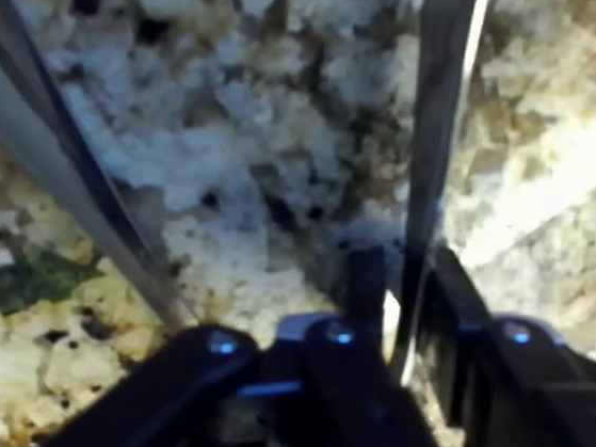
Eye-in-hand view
Between pixel 2,430 and pixel 350,90, the one closer to the camera is pixel 350,90.
Comparing how far pixel 552,36 and pixel 537,360 are from the camera, the farther is pixel 552,36.
Along the camera's viewing axis, pixel 542,236 is 173mm out.
The segment joining pixel 269,188 and pixel 537,360 has a length of 63mm.
The distance between the lens and pixel 269,188 is 158mm.
Pixel 556,324 lies at roughly 185mm from the camera.
